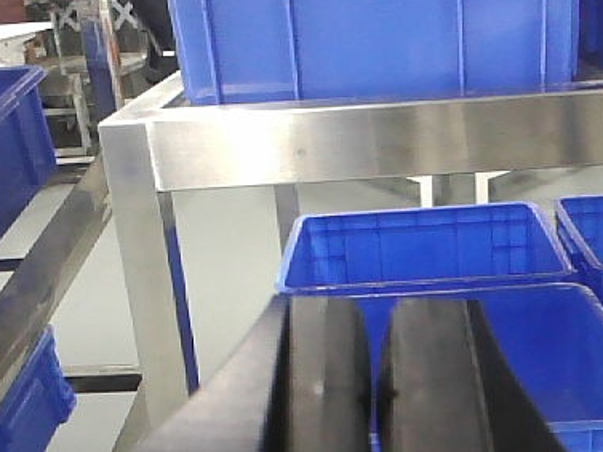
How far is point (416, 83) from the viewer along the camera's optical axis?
0.634m

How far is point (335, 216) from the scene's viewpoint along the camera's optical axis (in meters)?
1.369

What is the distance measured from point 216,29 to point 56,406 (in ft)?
2.945

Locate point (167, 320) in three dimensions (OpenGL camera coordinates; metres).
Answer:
(-0.109, -0.077, -0.659)

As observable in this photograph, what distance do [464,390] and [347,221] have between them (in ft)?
4.189

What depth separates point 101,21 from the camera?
1251mm

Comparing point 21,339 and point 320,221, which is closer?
point 21,339

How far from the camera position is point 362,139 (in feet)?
1.963

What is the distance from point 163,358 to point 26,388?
0.634 meters

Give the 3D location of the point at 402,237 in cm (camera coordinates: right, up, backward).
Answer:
(17.6, -2.0, -137.1)

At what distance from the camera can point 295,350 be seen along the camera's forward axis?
10.2cm

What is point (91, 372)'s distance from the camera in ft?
4.817

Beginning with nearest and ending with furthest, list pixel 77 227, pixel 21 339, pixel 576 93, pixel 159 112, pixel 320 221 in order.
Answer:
pixel 576 93 → pixel 159 112 → pixel 21 339 → pixel 77 227 → pixel 320 221

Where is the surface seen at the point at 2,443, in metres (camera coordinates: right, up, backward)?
(-0.408, -0.297, -1.139)

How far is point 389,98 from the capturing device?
613 mm

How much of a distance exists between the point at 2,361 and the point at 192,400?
0.892 meters

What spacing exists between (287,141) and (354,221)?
766 mm

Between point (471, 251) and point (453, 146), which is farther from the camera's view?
point (471, 251)

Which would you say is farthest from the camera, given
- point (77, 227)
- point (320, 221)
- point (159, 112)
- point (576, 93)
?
point (320, 221)

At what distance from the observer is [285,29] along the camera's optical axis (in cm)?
63.2

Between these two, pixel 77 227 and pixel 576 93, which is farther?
pixel 77 227

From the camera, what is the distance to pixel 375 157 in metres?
0.602

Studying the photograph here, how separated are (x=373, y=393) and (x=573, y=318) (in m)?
0.995
